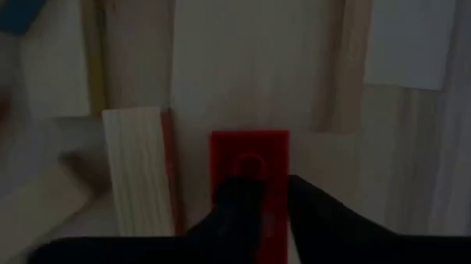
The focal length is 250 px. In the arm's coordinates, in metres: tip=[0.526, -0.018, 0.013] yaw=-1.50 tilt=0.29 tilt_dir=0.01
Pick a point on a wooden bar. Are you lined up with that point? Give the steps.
Wooden bar: pixel (137, 168)
Where the gripper would land: (274, 184)
Gap right in the picture: about -0.057 m
Gap up in the picture: about 0.007 m
Picture right, in the arm's axes = (cos(yaw), sin(yaw)) = (cos(-1.50), sin(-1.50)) = (0.071, -0.997)
Picture up, in the arm's axes = (-sin(yaw), cos(yaw)) = (0.997, 0.071)
Move = gap right * picture right + gap up * picture up = -0.057 * (0.071, -0.997) + 0.007 * (0.997, 0.071) = (0.003, 0.057) m
Goal = tip + move = (0.526, -0.018) + (0.003, 0.057) = (0.529, 0.039) m
Distance to move = sqrt(0.003^2 + 0.057^2) = 0.057 m
Lined up (within 0.02 m)? 0.057 >= 0.02, so no
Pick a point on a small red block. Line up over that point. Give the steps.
Small red block: pixel (249, 159)
Where the gripper would land: (274, 184)
Gap right in the picture: about -0.010 m
Gap up in the picture: about 0.012 m
Picture right, in the arm's axes = (cos(yaw), sin(yaw)) = (cos(-1.50), sin(-1.50)) = (0.071, -0.997)
Picture up, in the arm's axes = (-sin(yaw), cos(yaw)) = (0.997, 0.071)
Move = gap right * picture right + gap up * picture up = -0.010 * (0.071, -0.997) + 0.012 * (0.997, 0.071) = (0.011, 0.011) m
Goal = tip + move = (0.526, -0.018) + (0.011, 0.011) = (0.537, -0.007) m
Distance to move = sqrt(0.011^2 + 0.011^2) = 0.016 m
Lined up to begin with (within 0.02 m)? 0.016 < 0.02, so yes
